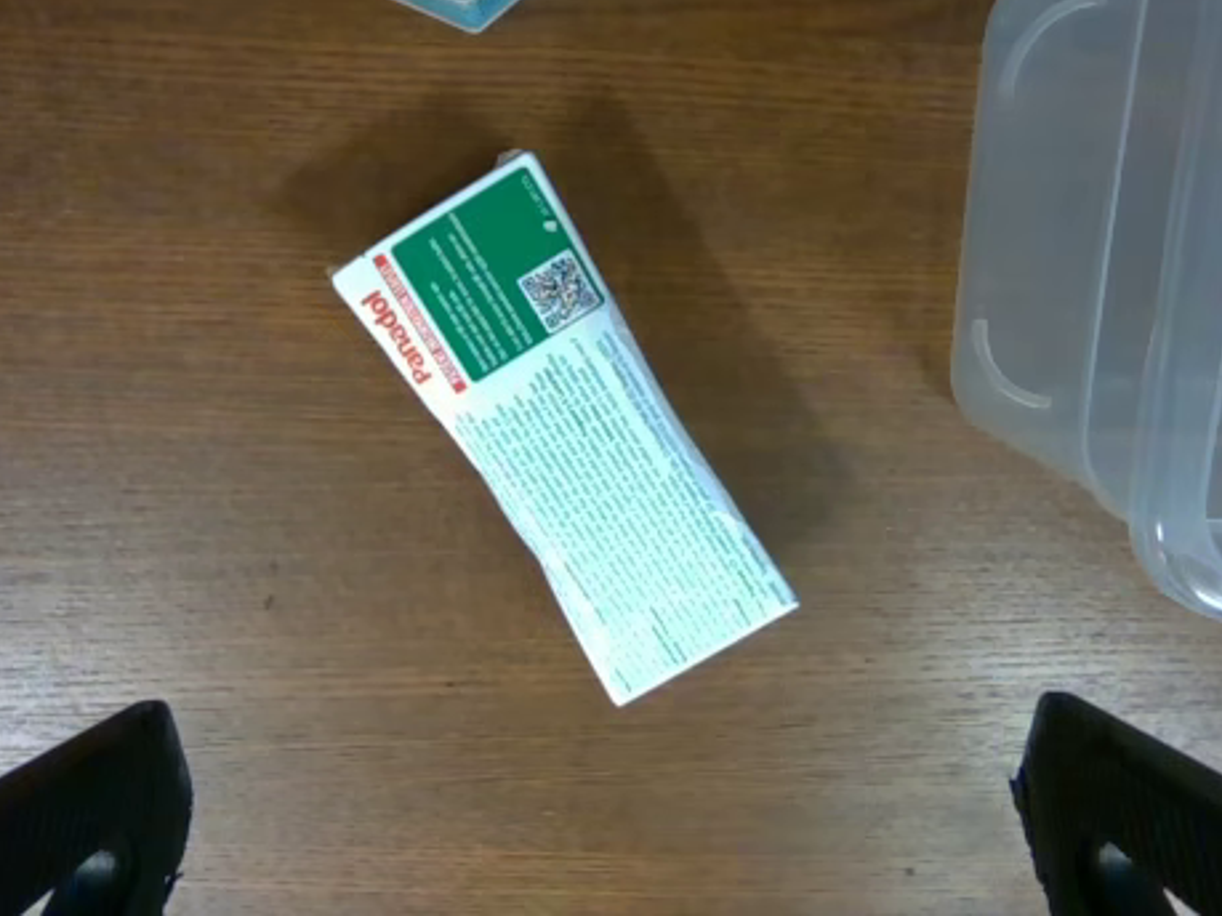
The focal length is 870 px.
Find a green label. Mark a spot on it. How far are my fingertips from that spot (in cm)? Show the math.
Where the fingertips would meet: at (603, 746), depth ≈ 9.5 cm
Green label: at (493, 267), depth ≈ 18.5 cm
Forward = object depth − fingertip depth = 18.5 − 9.5 = 9.0 cm
Right of the fingertips ≈ -2.4 cm
Down from the fingertips ≈ -7.1 cm
Distance = √(forward² + right² + down²) = √(9.0² + (-2.4)² + (-7.1)²) = 11.7 cm
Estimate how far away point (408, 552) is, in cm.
22.7
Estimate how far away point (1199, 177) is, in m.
0.22
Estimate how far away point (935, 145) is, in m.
0.21
